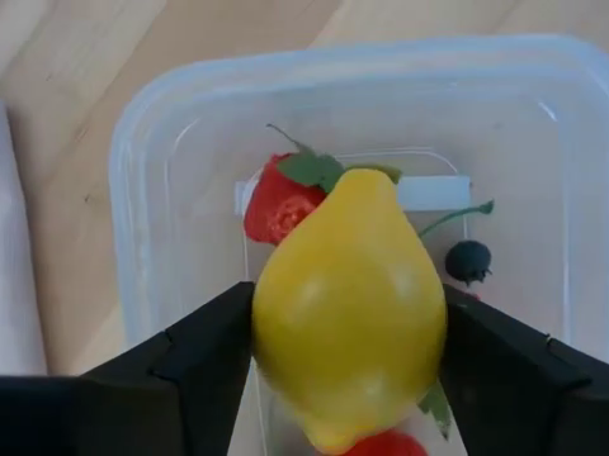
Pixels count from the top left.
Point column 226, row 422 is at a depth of 3.2 inches.
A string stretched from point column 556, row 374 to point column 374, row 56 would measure 4.5 inches.
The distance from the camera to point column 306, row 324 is 3.1 inches.
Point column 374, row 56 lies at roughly 5.6 inches from the camera.
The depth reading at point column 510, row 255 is 5.7 inches.
